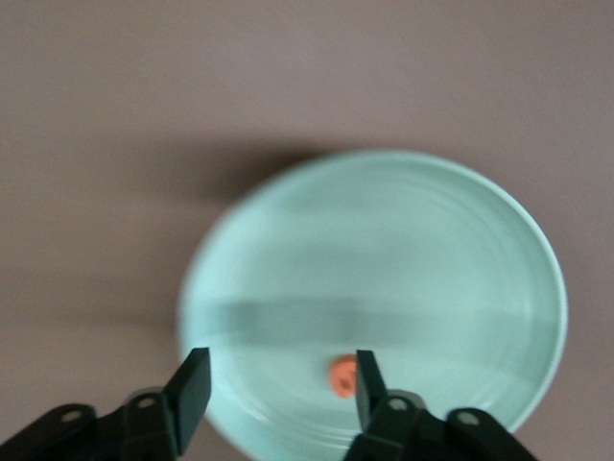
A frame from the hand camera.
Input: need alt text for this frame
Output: Black gripper fingers over a mint-green plate holding a small orange object.
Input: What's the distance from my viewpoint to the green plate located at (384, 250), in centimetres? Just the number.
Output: 20
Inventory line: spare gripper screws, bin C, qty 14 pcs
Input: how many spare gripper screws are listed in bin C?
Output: The entry lists 14 pcs.
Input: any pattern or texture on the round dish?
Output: It has faint concentric rings, with no printed design visible.
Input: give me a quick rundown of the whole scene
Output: A pale mint-green plate sits on a plain brownish surface with a small orange item on it. Two black gripper fingers reach in from the bottom edge, and the shot is a bit blurry.
